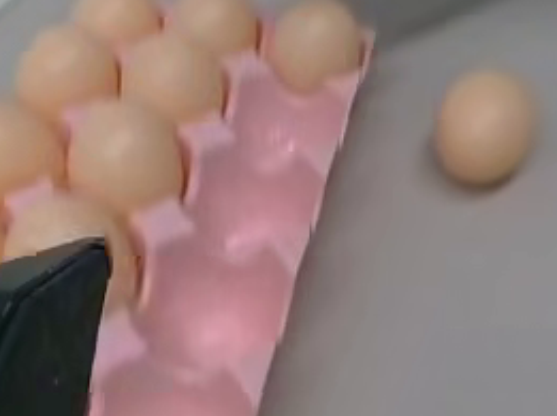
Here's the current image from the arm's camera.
Q: Of the spot at (218, 412) and the spot at (543, 152), which sits deeper in the scene?
A: the spot at (543, 152)
Q: Is the spot at (361, 186) nearer the camera than the spot at (474, 45) is?
A: yes
Q: So how far away from us is the spot at (351, 114) in this picture? A rough figure will do.
A: approximately 0.36 meters
Q: Depth estimate for the spot at (94, 248), please. A rough figure will do.
A: approximately 0.09 meters
Q: Q: distance between the spot at (218, 412) and the spot at (94, 248)? A rough figure will do.
A: approximately 0.15 meters
Q: Let me know the depth of the spot at (75, 295). A rough figure will do.
A: approximately 0.09 meters
